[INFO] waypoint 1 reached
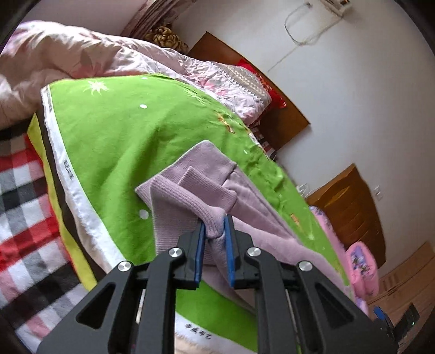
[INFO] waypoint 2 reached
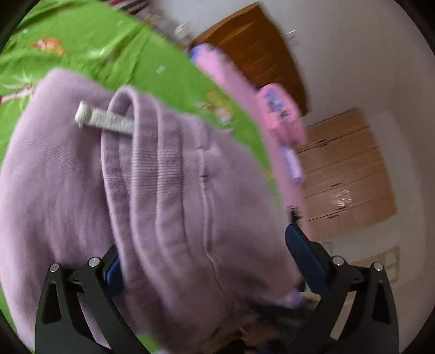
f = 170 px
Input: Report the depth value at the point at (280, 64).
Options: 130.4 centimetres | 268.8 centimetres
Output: 130.4 centimetres
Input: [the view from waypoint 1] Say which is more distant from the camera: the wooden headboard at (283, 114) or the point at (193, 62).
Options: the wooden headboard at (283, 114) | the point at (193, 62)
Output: the wooden headboard at (283, 114)
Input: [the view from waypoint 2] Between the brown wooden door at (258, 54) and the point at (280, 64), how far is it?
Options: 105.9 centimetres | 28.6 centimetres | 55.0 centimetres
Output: 28.6 centimetres
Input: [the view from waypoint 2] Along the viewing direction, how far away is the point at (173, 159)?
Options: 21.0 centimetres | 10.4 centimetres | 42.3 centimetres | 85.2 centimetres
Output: 10.4 centimetres
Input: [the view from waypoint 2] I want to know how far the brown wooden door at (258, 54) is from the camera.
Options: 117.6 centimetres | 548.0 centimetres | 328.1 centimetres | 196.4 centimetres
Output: 117.6 centimetres
